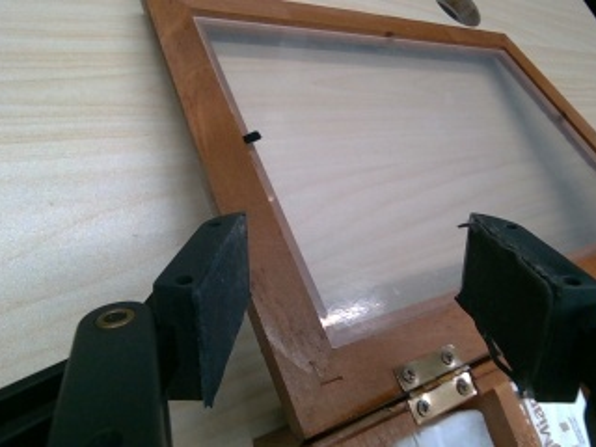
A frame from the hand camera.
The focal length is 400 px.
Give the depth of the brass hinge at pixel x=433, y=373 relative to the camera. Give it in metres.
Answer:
Judging by eye, the brass hinge at pixel x=433, y=373 is 0.115 m from the camera.
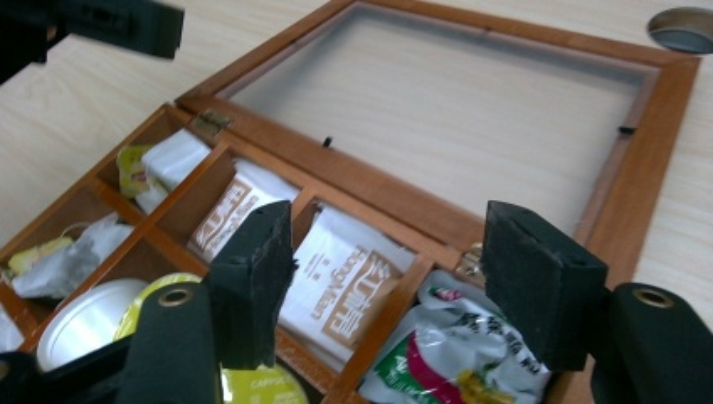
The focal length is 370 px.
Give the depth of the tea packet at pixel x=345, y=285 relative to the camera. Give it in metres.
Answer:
Judging by eye, the tea packet at pixel x=345, y=285 is 0.157 m from the camera.
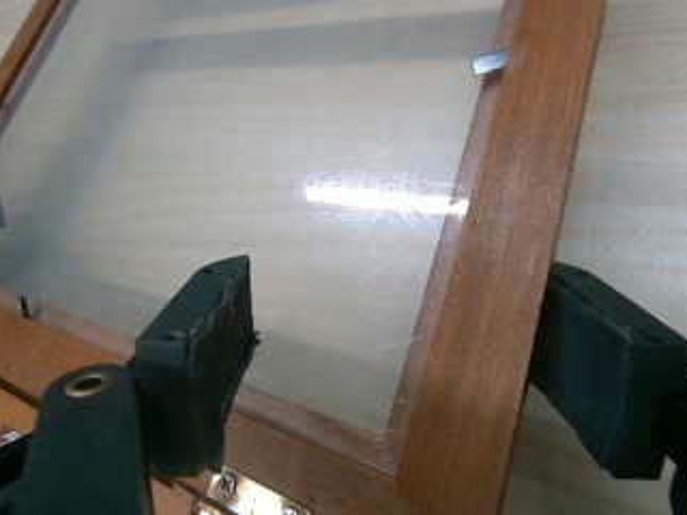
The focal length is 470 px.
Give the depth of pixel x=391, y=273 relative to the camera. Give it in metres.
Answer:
Judging by eye, pixel x=391, y=273 is 0.153 m from the camera.
